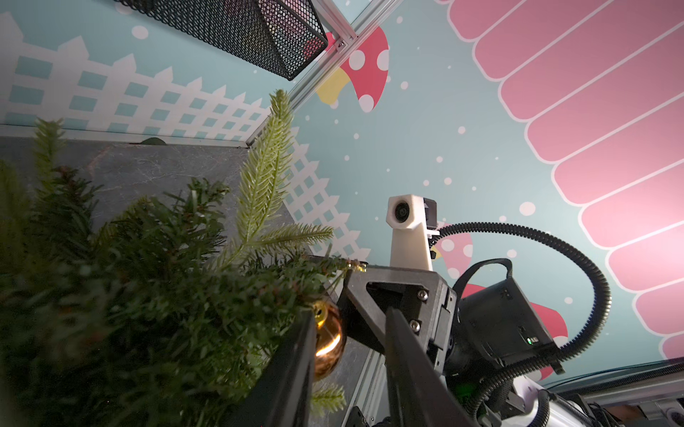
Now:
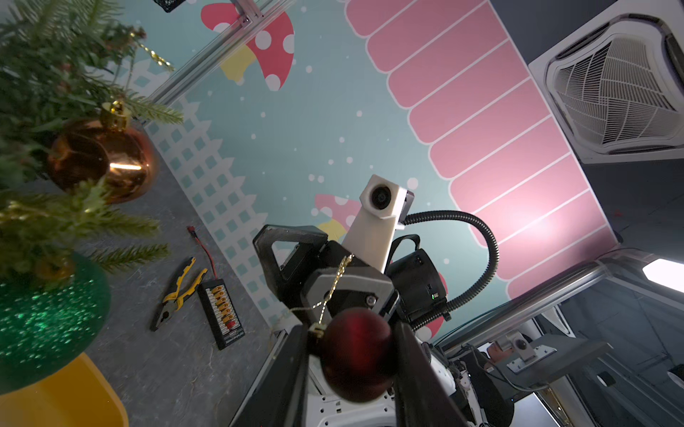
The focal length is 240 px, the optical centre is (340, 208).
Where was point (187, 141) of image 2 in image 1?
[288, 163]
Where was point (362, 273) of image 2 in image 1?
moved
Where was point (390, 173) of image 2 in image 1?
[498, 195]
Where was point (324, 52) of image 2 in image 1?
[422, 65]
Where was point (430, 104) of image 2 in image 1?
[559, 112]
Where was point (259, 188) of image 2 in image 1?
[351, 207]
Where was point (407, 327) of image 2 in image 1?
on the gripper
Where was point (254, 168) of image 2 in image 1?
[347, 187]
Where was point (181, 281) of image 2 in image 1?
hidden
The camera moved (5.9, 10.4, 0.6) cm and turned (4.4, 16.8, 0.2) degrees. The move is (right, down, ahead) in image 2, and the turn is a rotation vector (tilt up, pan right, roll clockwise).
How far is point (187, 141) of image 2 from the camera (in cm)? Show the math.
Same point in image 1: (288, 163)
Lens distortion: small
Without the rotation = (288, 163) rotated by (-4.4, -16.8, -0.2) degrees = (208, 178)
Disparity in y = 178 - 141 = 37 px
Pixels from centre = 178 - 208 = -30 px
Depth = (focal length * move down - pixels from centre * move ahead) / disparity = (240 * 10.4 - (-30) * 0.6) / 37 = (2496 - (-18)) / 37 = 2514 / 37 = 67.9 cm
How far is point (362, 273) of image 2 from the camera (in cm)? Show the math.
Same point in image 1: it moved, so can't triangulate
Estimated depth: about 16.5 cm
